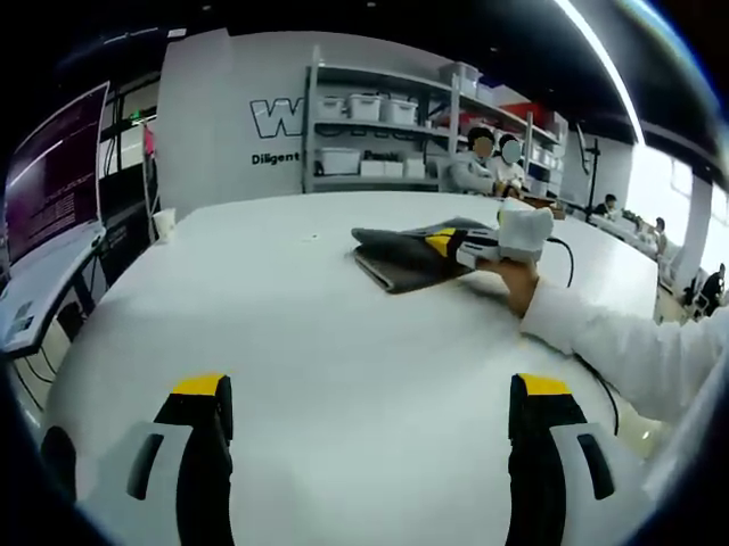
distance from the point at (257, 206) to the smooth white tabletop at (341, 341)	78.4 cm.
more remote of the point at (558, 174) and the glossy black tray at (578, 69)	Not in the image.
3D dist the point at (398, 342) to the point at (220, 282)	29.2 cm.
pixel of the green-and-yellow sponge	Can't see any green-and-yellow sponge.
